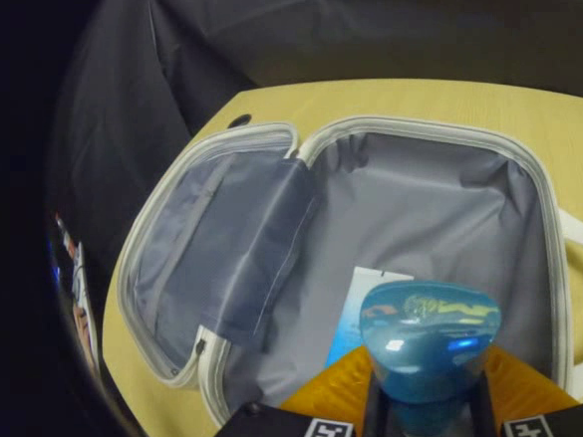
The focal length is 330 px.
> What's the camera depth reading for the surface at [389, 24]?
48.6 cm.
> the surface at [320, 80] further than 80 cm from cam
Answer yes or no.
No.
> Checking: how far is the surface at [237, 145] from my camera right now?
40.0 cm.
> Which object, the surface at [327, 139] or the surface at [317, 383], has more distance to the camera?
The surface at [327, 139].
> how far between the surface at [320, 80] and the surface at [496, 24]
35.5 cm.
